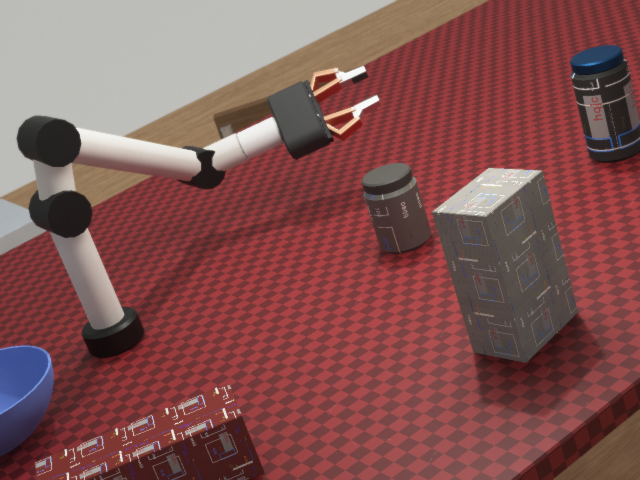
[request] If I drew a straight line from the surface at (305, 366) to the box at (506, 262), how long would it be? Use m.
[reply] roughly 0.28 metres
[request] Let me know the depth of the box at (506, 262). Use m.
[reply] roughly 1.11 metres
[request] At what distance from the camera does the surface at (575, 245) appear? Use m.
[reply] roughly 1.33 metres
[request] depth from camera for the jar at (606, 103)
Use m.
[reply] roughly 1.47 metres
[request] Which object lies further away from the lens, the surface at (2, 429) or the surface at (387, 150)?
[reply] the surface at (387, 150)
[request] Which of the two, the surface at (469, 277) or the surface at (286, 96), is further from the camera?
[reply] the surface at (286, 96)
